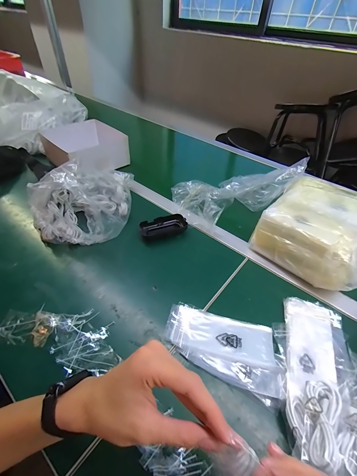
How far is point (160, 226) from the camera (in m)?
0.534
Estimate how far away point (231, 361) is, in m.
0.367
